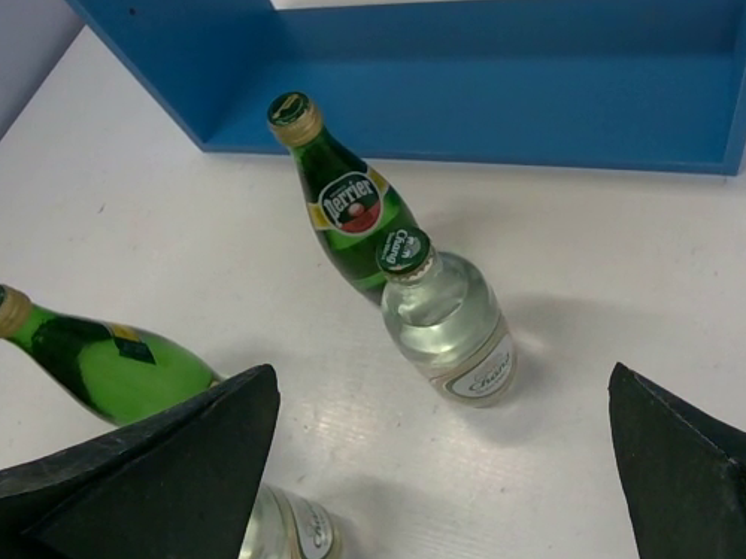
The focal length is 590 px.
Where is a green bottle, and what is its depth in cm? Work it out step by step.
Location: (123, 371)
Edge pixels: (75, 398), (100, 323)
Size in the image = √((100 - 75)² + (398 - 323)²) = 79 px
True size ≈ 4.7 cm
Depth = focal length × true size / size in the image = 590 × 4.7 / 79 = 35.1 cm
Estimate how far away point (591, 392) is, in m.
0.40
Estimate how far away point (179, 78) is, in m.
0.55
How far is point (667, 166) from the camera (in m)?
0.46
